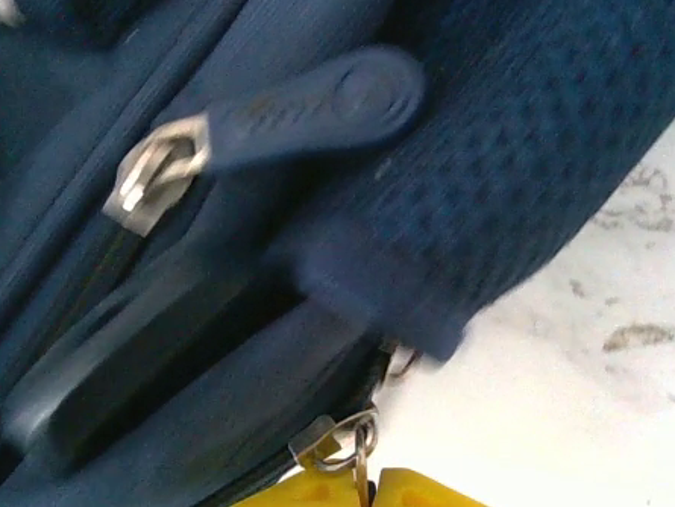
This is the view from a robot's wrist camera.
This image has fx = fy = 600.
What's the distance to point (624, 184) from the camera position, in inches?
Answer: It's 5.4 inches away.
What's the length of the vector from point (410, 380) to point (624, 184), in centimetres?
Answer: Roughly 6.9 centimetres.
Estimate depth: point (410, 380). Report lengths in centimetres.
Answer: 14.7 centimetres, roughly.
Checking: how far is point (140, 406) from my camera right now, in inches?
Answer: That's 2.7 inches.
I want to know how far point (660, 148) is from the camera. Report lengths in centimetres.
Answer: Looks like 13.5 centimetres.
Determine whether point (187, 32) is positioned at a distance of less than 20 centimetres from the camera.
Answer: Yes
